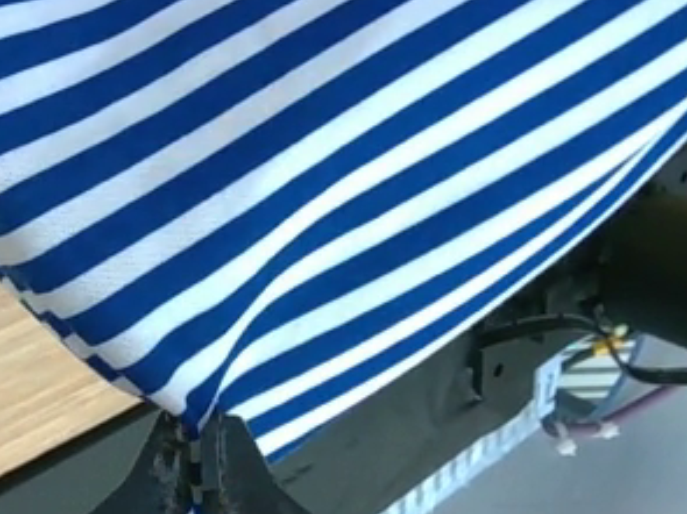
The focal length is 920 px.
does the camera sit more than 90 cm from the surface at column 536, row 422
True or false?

false

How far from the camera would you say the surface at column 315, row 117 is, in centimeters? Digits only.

14.1

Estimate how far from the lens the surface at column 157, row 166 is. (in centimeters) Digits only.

13.1

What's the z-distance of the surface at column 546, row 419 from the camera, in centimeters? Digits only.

46.4

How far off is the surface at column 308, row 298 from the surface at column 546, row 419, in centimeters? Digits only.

34.4

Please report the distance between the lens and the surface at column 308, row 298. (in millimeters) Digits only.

145

